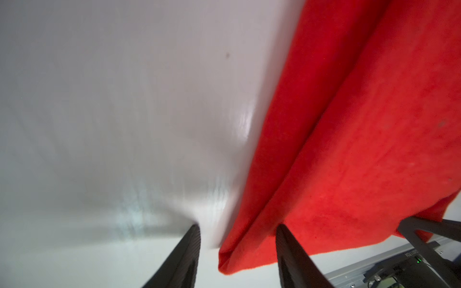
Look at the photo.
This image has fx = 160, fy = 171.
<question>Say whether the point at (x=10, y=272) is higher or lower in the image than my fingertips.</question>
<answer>lower</answer>
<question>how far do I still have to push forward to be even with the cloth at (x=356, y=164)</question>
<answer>1.0 centimeters</answer>
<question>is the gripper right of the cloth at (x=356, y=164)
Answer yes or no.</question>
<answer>no</answer>
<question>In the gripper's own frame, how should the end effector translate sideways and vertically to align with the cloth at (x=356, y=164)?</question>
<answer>right 6.7 centimeters and up 3.9 centimeters</answer>
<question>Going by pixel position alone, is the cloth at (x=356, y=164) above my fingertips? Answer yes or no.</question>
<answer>yes</answer>
